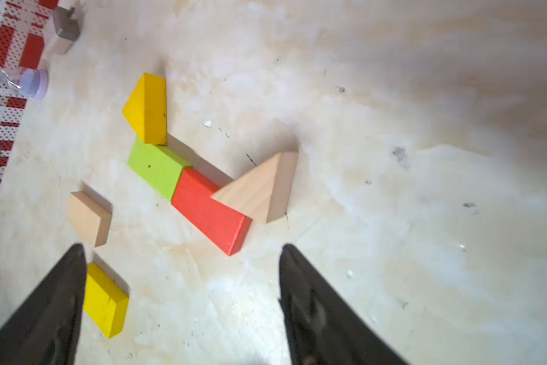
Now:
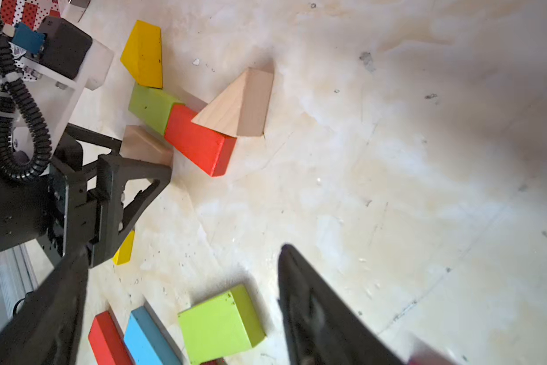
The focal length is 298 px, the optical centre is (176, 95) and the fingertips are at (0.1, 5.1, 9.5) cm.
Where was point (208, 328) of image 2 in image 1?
out of view
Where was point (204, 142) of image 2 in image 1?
[221, 219]
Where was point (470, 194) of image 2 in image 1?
[514, 312]
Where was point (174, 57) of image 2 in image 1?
[181, 113]
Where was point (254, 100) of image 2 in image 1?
[281, 184]
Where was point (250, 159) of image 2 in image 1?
[270, 239]
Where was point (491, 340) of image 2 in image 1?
out of view
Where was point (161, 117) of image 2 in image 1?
[168, 181]
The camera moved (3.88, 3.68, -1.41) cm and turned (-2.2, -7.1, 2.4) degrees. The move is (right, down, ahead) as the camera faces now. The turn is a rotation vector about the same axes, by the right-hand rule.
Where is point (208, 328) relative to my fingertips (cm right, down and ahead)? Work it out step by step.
In image 1: out of view, so can't triangulate
Depth: about 20.2 cm
Right of the camera: about 2.1 cm
Down from the camera: about 14.7 cm
From the fingertips = (right, down, depth) - fingertips = (2.1, 14.7, 20.2) - (0.1, 5.1, 9.5) = (2.0, 9.6, 10.7) cm
Is that point where the fingertips would close? no
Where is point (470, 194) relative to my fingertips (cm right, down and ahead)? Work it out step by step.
In image 1: (514, 312)
Lens distortion: small
Corrected for the turn = (514, 312) rotated by (2.2, 7.1, -2.4) degrees = (611, 313)
Shift in x = 611 - 470 = 141 px
Pixels from centre = 611 - 176 = 435 px
Depth = (focal length * move right - pixels from centre * move ahead) / shift = (298 * 3.88 - 435 * (-1.41)) / 141 = (1156.24 - (-613.35)) / 141 = 1769.59 / 141 = 12.6 cm
Right of the camera: about 12.5 cm
Down from the camera: about 3.9 cm
From the fingertips = (right, down, depth) - fingertips = (12.5, 3.9, 12.6) - (0.1, 5.1, 9.5) = (12.4, -1.2, 3.1) cm
Is that point where the fingertips would close? no
